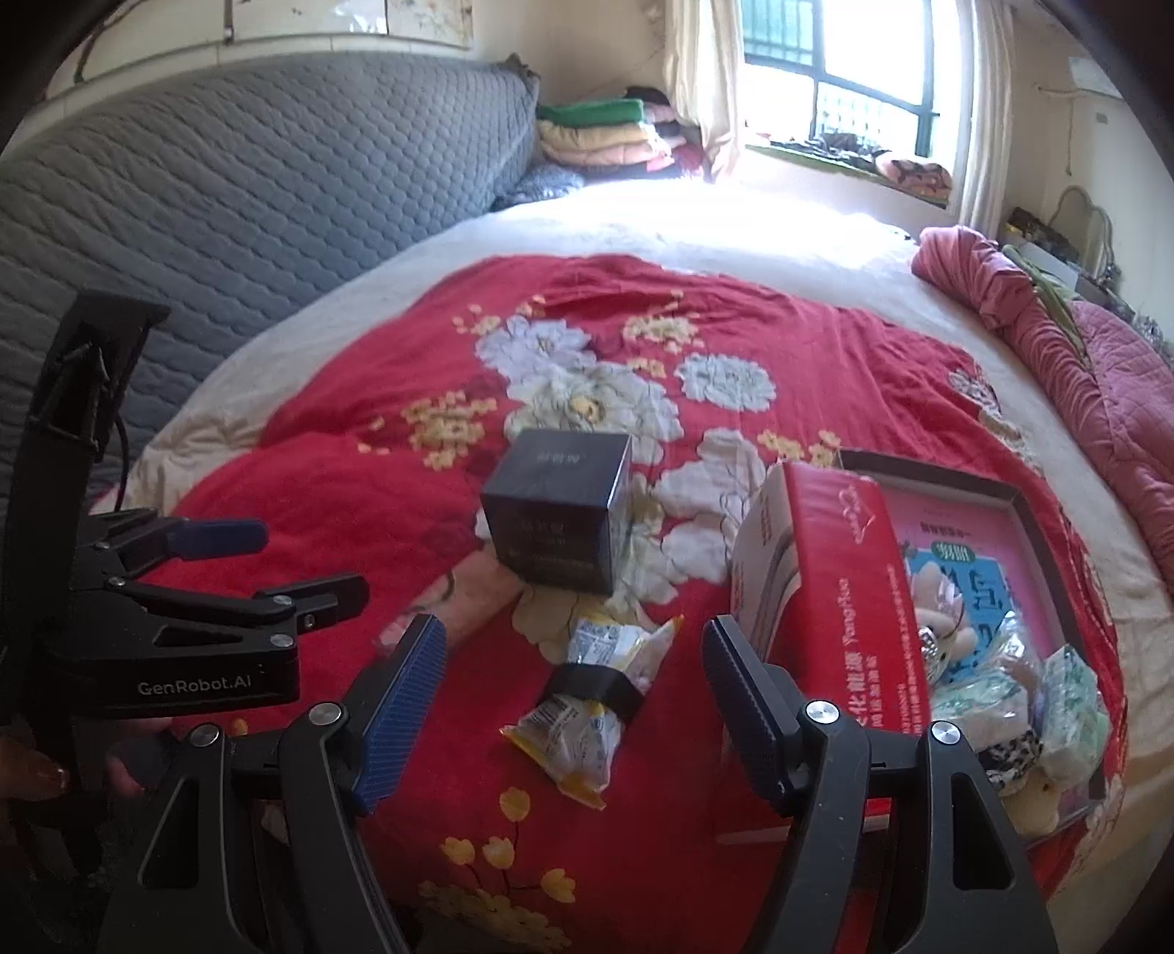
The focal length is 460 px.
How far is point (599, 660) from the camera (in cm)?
21.6
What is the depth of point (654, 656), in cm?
22.5
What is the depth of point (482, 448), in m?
0.36
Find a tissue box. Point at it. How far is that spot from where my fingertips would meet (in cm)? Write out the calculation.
Where the fingertips would meet: pixel (582, 627), depth: about 12.9 cm
Tissue box: pixel (556, 494), depth: about 24.1 cm
Forward = object depth - fingertip depth = 24.1 - 12.9 = 11.2 cm
Right of the fingertips: about -1.3 cm
Down from the fingertips: about -4.1 cm
Straight-line distance = sqrt(forward^2 + right^2 + down^2) = sqrt(11.2^2 + (-1.3)^2 + (-4.1)^2) = 12.0 cm
